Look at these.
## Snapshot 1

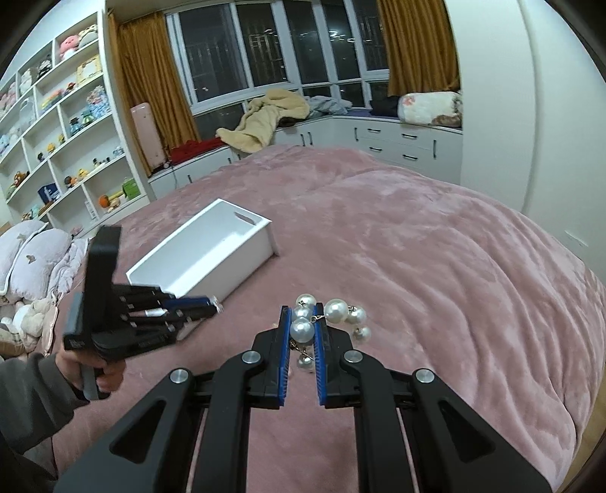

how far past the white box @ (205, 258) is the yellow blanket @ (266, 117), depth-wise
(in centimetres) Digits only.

127.2

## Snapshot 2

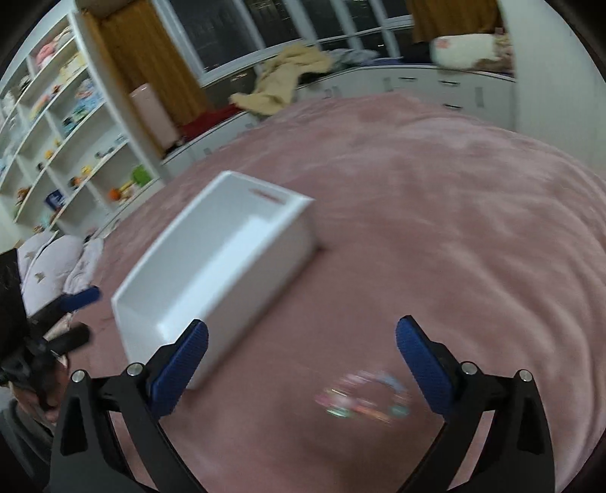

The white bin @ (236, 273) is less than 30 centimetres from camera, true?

Yes

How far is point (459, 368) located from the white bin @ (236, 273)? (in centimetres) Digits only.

20.2

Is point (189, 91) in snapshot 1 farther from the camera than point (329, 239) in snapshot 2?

Yes

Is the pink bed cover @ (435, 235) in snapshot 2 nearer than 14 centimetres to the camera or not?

No

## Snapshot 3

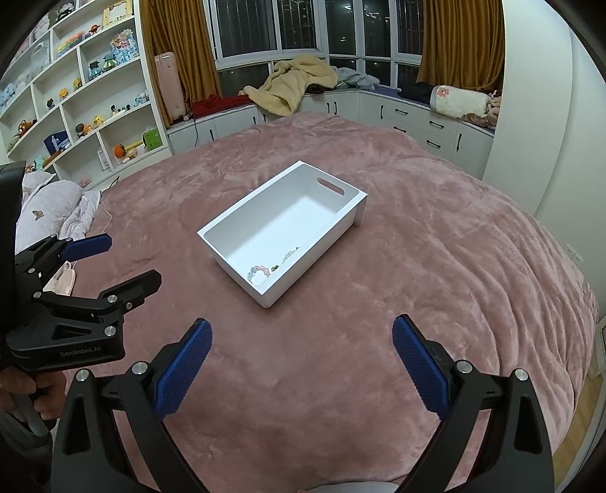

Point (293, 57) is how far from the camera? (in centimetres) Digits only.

180.7

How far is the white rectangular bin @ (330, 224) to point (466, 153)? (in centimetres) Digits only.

153.9

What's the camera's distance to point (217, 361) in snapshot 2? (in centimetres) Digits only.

26.5

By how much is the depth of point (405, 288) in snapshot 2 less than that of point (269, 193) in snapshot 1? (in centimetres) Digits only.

45.8

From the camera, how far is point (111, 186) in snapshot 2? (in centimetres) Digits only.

100.3

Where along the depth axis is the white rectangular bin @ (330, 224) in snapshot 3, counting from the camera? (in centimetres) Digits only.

40.5

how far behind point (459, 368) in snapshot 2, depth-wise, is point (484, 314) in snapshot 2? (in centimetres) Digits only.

11.4

